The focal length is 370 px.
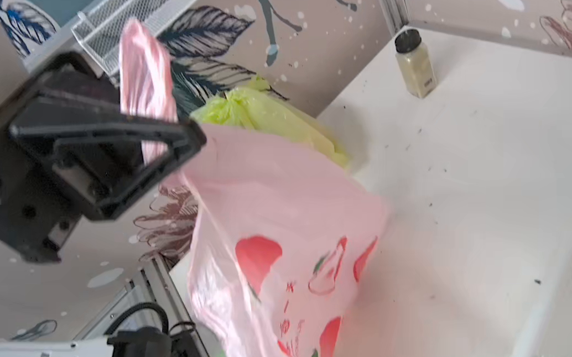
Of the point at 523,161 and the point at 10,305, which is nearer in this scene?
the point at 523,161

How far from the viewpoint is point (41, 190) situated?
0.200 m

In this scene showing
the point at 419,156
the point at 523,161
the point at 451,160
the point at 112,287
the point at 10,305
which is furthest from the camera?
the point at 112,287

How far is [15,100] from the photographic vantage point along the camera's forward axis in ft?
0.665

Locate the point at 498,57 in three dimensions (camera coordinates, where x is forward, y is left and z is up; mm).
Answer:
(626, -374, 197)

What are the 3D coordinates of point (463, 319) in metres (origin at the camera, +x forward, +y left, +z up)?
(0.415, -0.214, -0.157)

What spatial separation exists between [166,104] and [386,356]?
394mm

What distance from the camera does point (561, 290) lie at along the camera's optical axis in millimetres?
298

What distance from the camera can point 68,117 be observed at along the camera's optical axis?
0.611ft

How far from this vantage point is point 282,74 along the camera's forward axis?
0.803 metres

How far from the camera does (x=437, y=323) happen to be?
42.9 centimetres

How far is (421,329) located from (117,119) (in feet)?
1.328

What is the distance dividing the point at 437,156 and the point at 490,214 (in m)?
0.132

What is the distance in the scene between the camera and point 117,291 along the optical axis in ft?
2.617

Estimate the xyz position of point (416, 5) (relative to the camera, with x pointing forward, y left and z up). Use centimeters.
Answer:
(82.3, -29.3, 35.6)

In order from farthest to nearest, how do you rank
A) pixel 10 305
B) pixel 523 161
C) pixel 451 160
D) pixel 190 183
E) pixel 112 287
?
pixel 112 287, pixel 10 305, pixel 451 160, pixel 523 161, pixel 190 183

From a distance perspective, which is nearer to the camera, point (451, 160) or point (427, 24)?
point (451, 160)

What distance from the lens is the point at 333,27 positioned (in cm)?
81.9

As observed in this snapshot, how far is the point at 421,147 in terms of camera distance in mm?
601

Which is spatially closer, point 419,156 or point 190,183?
point 190,183

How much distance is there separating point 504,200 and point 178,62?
0.572 meters

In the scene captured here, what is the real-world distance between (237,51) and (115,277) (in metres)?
0.483

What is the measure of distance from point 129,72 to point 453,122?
544 mm
